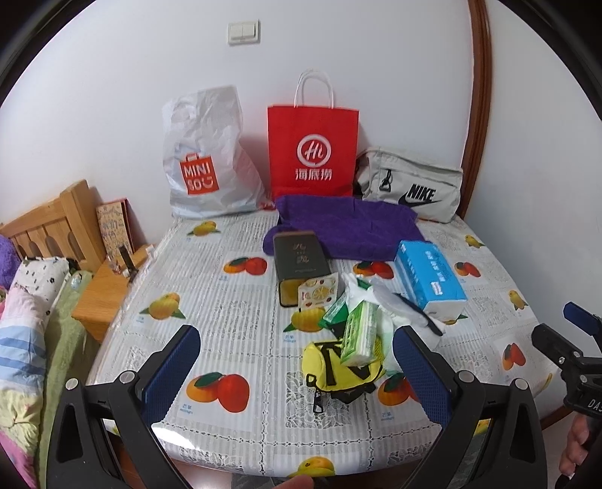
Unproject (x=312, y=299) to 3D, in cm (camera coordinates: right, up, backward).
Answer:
(2.3, -5.8, -34.9)

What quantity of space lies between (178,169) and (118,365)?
43.5cm

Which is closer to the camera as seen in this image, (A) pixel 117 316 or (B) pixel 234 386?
(B) pixel 234 386

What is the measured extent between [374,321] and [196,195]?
0.474m

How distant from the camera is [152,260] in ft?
1.440

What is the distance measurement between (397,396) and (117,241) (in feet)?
3.187

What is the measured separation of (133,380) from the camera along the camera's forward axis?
6.0 centimetres

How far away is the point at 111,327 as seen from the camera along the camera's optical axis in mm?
298

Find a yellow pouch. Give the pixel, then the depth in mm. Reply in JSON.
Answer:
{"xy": [338, 372], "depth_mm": 261}

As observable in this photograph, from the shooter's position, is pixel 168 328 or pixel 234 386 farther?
pixel 168 328

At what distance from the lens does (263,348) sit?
0.987 feet

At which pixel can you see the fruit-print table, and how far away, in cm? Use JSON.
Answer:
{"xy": [233, 320], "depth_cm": 34.0}

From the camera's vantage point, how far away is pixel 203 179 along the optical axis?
0.475 metres

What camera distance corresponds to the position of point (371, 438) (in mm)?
203

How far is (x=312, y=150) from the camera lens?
0.535 meters

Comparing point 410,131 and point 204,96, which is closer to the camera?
point 204,96

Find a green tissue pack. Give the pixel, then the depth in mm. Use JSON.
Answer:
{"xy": [361, 334], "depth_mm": 247}

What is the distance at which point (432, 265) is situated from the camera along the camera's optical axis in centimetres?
35.5

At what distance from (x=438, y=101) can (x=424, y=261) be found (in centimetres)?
61.8

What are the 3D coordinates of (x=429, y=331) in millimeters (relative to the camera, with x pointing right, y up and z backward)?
(179, -96, -268)
